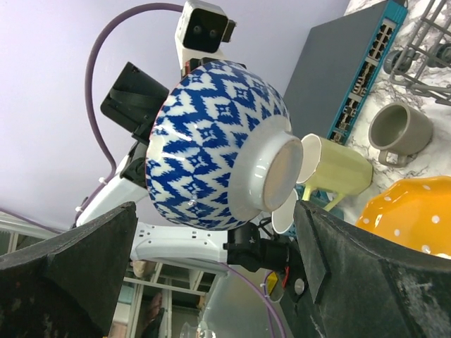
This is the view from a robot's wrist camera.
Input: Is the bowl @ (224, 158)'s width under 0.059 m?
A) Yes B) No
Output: B) No
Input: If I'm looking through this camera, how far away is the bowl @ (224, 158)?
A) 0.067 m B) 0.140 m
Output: B) 0.140 m
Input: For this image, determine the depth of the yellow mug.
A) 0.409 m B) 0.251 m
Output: A) 0.409 m
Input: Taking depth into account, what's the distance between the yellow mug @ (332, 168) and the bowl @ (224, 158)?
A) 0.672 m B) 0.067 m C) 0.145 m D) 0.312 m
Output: D) 0.312 m
